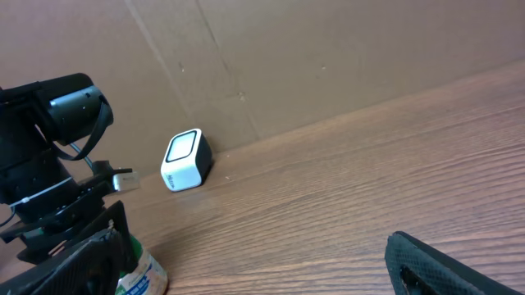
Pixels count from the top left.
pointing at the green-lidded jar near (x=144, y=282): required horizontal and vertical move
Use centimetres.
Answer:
left: 13.7 and down: 20.5
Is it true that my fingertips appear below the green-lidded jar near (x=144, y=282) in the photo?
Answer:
no
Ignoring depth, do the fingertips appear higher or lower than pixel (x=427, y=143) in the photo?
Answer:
lower
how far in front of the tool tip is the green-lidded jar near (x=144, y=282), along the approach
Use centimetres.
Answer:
14.4
